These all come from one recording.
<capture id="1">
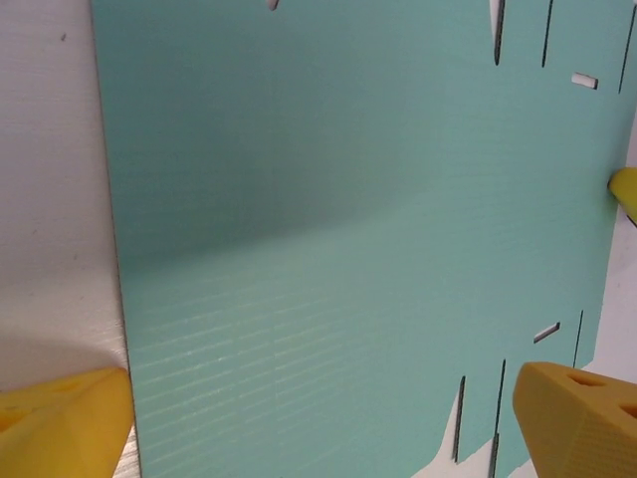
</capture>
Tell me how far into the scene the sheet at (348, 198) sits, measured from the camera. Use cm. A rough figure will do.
12 centimeters
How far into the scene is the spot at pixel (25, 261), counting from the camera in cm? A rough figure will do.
8 centimeters
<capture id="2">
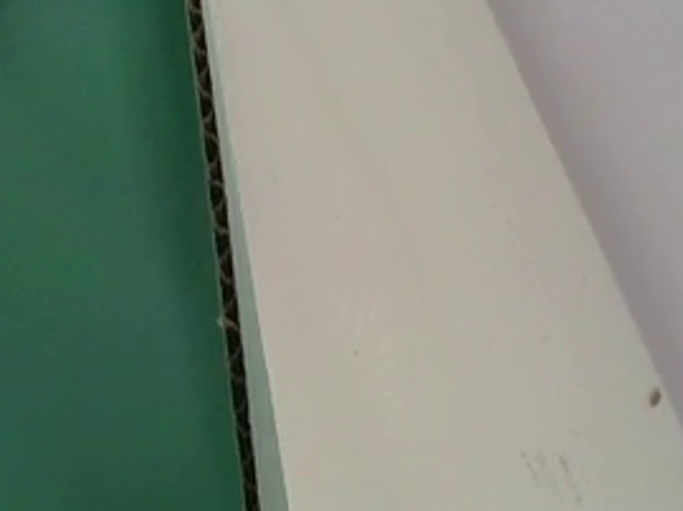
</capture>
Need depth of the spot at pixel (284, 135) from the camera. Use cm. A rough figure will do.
33 centimeters
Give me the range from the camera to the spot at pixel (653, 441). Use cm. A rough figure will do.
49 centimeters
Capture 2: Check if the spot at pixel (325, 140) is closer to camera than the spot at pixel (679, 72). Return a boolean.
true
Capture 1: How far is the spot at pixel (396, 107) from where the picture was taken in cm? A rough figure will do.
13 centimeters
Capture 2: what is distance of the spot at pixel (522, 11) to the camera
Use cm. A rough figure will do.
47 centimeters
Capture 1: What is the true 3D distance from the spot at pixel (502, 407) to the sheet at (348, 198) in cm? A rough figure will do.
17 centimeters
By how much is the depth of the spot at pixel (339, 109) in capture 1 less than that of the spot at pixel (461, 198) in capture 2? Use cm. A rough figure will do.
30 centimeters
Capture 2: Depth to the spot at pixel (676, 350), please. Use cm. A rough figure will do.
49 centimeters
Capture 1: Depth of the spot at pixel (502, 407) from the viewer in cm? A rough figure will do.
21 centimeters
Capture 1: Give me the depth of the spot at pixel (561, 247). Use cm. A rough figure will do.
22 centimeters
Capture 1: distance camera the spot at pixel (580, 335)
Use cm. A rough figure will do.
27 centimeters
